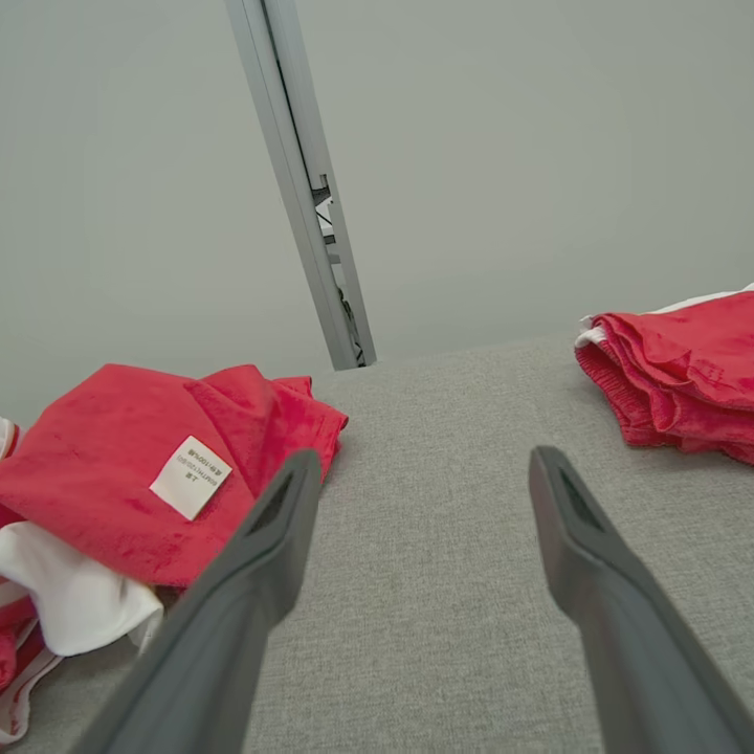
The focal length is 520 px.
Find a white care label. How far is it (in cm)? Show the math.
Pixel: (193, 474)
Edges: (169, 460), (212, 495)
Size in the image = √((212 - 169)² + (495 - 460)²) = 55 px
Physical size ≈ 2.6 cm
Depth = focal length × physical size / size in the image = 520 × 2.6 / 55 = 24.6 cm
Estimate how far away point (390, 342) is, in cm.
76.4
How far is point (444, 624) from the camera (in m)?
0.205
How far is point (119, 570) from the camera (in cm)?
21.5
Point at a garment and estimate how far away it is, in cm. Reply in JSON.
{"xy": [105, 438], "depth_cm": 25.2}
